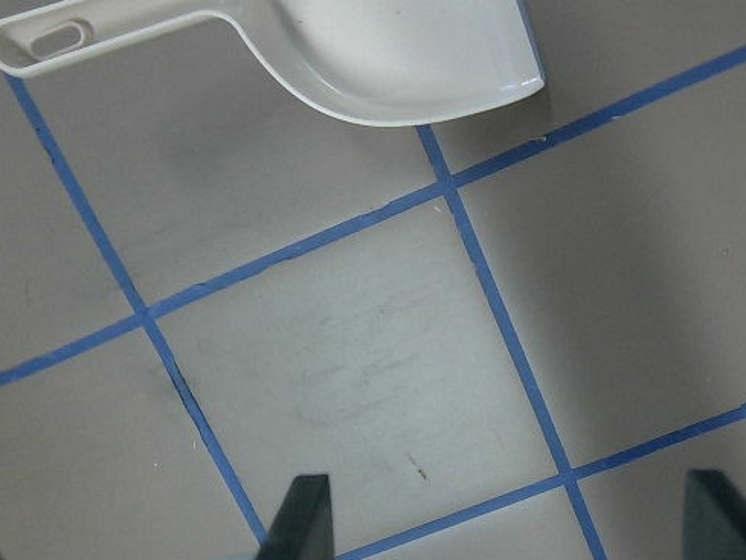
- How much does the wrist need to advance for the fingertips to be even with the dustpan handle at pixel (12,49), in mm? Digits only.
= 270
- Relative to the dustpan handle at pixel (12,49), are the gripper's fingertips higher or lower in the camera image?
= lower
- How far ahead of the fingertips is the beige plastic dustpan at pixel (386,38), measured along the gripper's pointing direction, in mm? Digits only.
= 334
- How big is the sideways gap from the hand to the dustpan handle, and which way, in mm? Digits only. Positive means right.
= -270
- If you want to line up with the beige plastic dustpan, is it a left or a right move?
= left
